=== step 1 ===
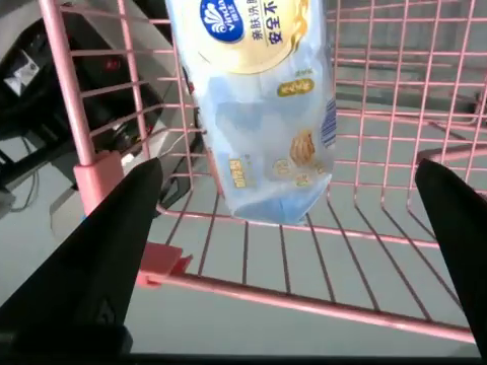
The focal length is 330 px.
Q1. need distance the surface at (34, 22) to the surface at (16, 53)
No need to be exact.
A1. 10 cm

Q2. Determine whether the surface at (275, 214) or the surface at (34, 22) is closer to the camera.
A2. the surface at (275, 214)

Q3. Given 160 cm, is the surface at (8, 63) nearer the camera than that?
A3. yes

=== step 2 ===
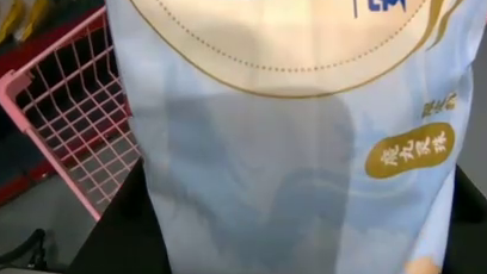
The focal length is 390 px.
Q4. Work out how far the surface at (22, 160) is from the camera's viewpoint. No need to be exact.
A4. 109 cm

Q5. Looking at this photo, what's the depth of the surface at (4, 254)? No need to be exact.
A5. 107 cm

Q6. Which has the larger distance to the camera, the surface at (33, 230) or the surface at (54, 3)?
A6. the surface at (33, 230)

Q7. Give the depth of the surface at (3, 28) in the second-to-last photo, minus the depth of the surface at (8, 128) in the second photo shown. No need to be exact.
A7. -32 cm

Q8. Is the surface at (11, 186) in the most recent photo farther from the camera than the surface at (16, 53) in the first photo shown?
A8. yes

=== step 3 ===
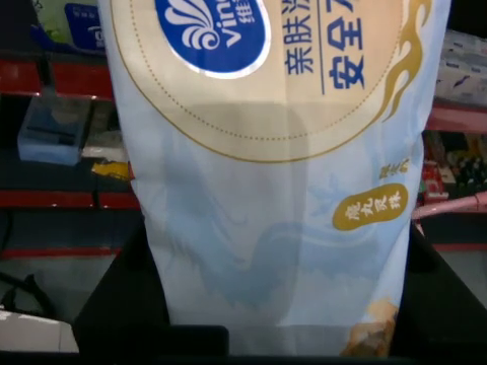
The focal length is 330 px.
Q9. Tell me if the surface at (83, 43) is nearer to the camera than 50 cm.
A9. yes

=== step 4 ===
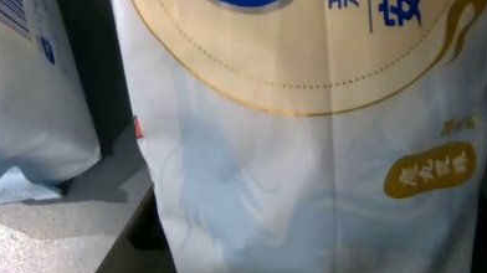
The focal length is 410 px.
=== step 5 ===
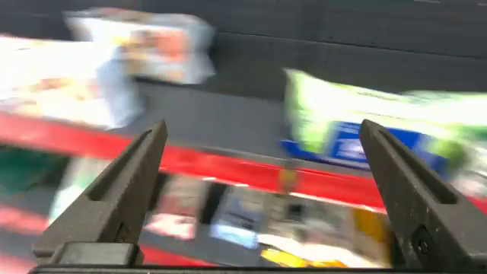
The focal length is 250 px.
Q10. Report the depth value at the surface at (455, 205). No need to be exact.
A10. 8 cm

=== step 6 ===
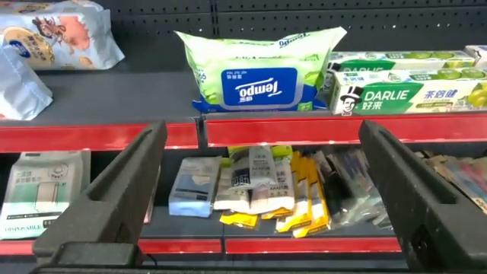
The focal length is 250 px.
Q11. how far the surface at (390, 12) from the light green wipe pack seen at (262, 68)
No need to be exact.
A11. 43 cm

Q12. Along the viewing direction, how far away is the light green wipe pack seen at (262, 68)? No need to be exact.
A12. 31 cm

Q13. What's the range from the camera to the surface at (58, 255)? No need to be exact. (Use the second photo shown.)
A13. 111 cm

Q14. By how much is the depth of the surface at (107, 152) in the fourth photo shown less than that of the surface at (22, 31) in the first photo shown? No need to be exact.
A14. 56 cm

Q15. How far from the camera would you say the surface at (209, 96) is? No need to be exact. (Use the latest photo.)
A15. 34 cm

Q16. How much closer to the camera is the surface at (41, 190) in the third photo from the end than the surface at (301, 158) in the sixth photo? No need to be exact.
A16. 58 cm

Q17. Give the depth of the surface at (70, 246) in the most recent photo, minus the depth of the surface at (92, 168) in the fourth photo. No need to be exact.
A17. -14 cm

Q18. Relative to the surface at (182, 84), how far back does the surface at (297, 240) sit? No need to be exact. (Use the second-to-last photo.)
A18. 16 cm

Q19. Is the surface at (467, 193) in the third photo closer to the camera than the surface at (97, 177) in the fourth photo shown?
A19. no

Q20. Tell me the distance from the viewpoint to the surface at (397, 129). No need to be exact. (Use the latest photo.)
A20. 36 cm

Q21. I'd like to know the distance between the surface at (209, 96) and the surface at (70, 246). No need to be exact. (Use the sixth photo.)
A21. 29 cm

